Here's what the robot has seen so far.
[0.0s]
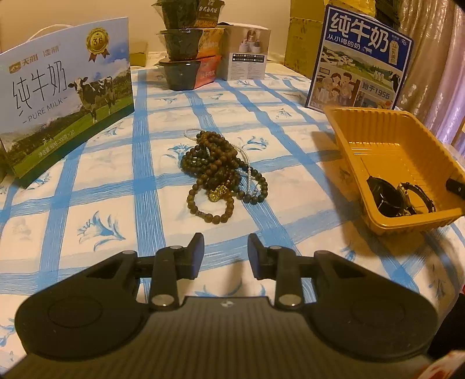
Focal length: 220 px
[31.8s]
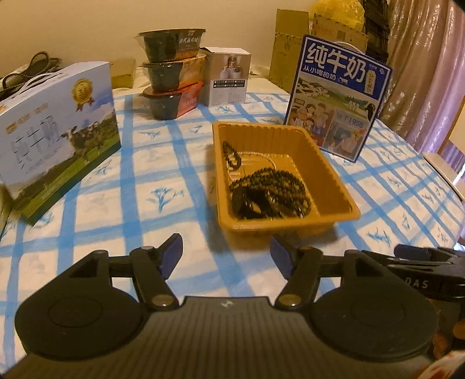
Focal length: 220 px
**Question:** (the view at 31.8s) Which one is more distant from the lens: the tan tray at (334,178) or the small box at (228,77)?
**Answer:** small box

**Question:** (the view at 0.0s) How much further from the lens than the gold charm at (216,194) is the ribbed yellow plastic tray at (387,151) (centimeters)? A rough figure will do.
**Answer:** 9

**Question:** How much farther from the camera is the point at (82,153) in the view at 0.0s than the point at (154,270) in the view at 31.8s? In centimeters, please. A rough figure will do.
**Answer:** 21

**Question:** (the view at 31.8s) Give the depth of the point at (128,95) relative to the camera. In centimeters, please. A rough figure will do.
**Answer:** 65

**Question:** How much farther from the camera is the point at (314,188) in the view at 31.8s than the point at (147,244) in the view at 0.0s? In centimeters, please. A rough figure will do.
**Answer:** 20

